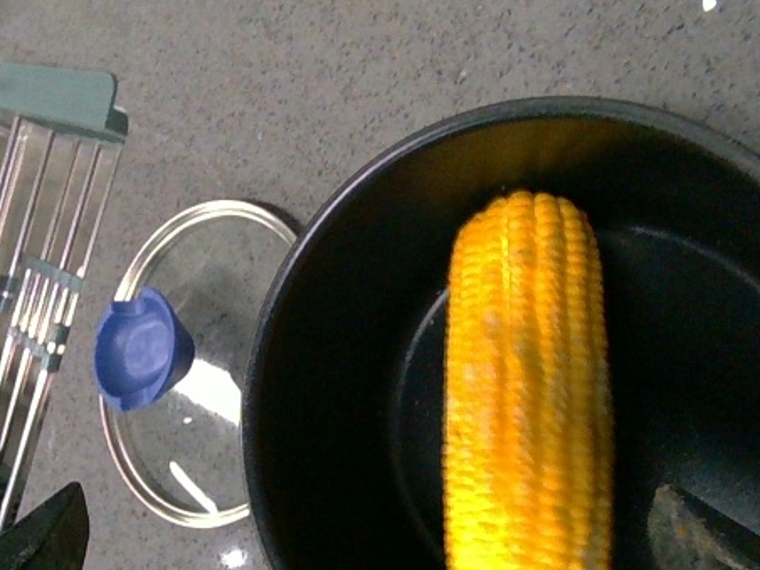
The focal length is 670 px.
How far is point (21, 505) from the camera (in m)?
0.469
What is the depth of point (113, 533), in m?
0.395
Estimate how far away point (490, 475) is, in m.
0.200
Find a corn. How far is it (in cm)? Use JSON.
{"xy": [527, 412], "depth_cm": 19.9}
